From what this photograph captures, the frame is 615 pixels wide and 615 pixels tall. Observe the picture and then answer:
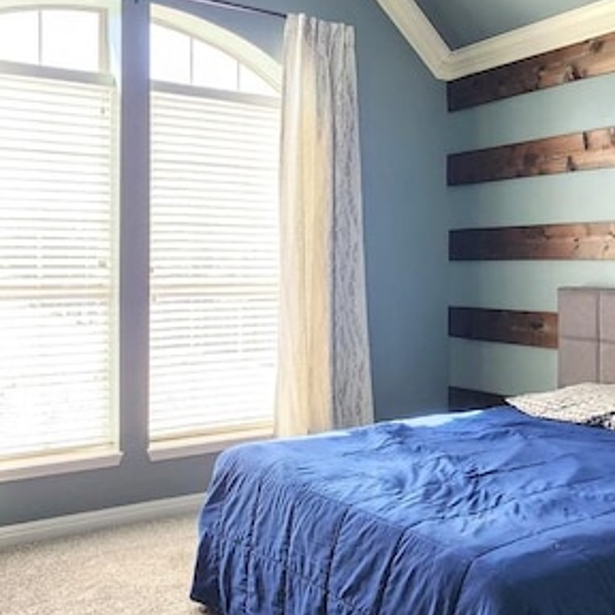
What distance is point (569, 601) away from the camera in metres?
1.78

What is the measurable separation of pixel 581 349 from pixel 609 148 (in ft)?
3.45

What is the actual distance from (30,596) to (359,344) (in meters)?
2.16

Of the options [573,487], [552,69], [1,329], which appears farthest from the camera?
[552,69]

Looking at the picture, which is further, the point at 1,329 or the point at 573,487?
the point at 1,329

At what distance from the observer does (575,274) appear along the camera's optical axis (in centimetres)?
420

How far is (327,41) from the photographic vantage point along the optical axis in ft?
13.9

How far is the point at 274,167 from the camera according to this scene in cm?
427

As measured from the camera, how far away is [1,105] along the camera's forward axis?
3470mm

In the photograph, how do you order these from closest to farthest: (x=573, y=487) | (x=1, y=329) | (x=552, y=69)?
(x=573, y=487) → (x=1, y=329) → (x=552, y=69)

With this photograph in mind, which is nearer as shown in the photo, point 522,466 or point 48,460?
point 522,466

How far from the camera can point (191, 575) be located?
3240mm

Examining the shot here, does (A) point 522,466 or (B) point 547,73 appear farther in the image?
(B) point 547,73

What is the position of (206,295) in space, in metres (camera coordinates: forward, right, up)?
(4.10, -0.55, 0.07)

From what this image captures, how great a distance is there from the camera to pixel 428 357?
492cm

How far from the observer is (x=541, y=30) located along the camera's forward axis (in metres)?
4.20

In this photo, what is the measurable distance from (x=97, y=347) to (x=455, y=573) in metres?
2.43

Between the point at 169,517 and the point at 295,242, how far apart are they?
159cm

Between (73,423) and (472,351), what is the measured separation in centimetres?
247

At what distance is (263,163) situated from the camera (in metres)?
4.25

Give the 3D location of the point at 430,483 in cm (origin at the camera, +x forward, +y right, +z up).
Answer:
(244, 38, -55)

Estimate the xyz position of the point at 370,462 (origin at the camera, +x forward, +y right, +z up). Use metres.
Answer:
(2.67, 0.22, -0.53)

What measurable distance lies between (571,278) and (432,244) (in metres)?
0.98
